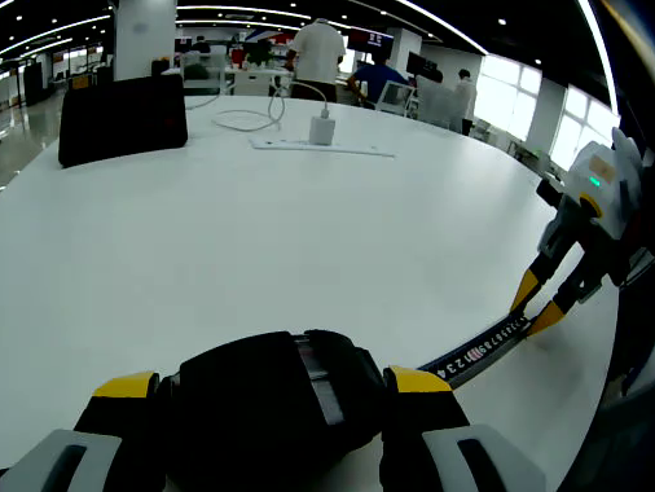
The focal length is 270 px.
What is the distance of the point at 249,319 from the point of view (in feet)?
0.57

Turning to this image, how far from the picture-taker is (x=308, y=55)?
245.5 centimetres

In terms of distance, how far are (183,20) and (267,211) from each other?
264.58 inches

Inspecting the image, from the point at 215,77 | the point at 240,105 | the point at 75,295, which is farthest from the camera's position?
the point at 215,77

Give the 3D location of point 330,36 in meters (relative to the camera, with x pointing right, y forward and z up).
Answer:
(0.132, 2.396, 2.281)

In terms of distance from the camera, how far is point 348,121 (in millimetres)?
792

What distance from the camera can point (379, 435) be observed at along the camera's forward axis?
130 millimetres

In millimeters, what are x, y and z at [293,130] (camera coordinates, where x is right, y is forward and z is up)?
(-70, 565, 255)

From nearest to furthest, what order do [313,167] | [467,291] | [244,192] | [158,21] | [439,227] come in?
1. [467,291]
2. [244,192]
3. [439,227]
4. [313,167]
5. [158,21]

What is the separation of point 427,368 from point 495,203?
1.576 feet

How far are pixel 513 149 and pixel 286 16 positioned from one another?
5.50 meters

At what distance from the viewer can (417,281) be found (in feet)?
0.81

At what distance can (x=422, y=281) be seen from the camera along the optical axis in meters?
0.25

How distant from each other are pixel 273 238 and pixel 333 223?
0.237 ft

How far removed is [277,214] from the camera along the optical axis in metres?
0.28

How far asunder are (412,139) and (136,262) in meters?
0.82

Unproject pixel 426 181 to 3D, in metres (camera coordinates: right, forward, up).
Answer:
(0.188, 0.485, 0.117)

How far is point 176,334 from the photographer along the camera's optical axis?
0.491ft

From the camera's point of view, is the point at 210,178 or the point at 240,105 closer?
the point at 210,178

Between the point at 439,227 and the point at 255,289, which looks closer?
the point at 255,289

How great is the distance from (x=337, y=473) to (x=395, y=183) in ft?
1.33

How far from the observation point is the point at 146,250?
197 millimetres

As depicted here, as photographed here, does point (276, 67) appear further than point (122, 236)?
Yes
